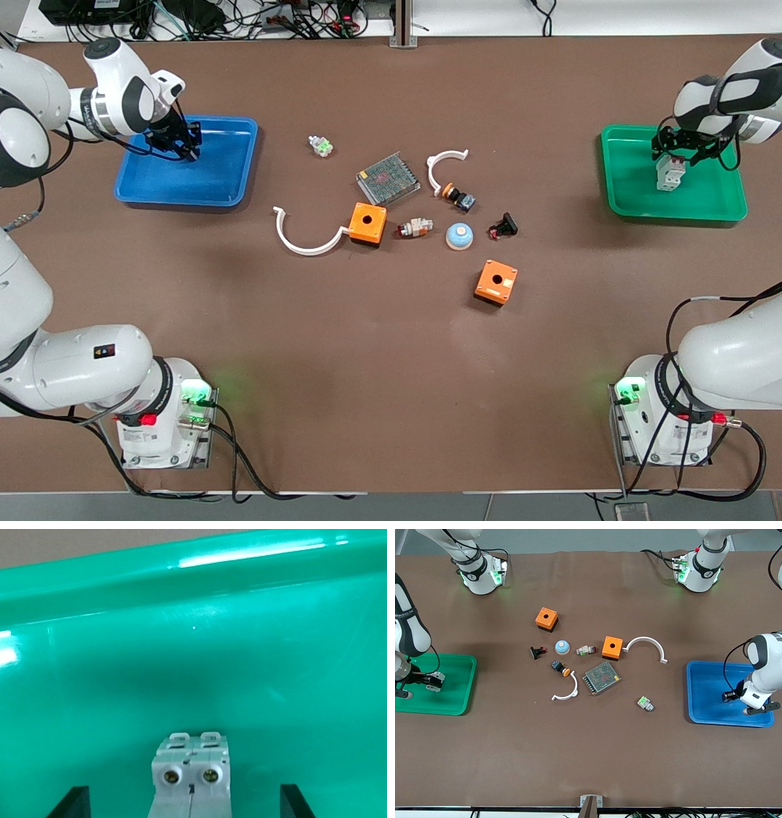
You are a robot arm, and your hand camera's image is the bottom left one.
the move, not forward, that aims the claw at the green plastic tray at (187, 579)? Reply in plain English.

To face the green plastic tray at (187, 579) head-on, the hand should translate 0.2 cm right and 10.6 cm up.

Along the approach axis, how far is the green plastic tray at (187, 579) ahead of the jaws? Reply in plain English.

Along the gripper's pointing direction, the green plastic tray at (187, 579) lies ahead of the fingertips by 1.3 cm.

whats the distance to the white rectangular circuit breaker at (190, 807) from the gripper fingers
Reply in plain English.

From the fingertips, the distance to the white rectangular circuit breaker at (190, 807) comes to 2.3 cm.

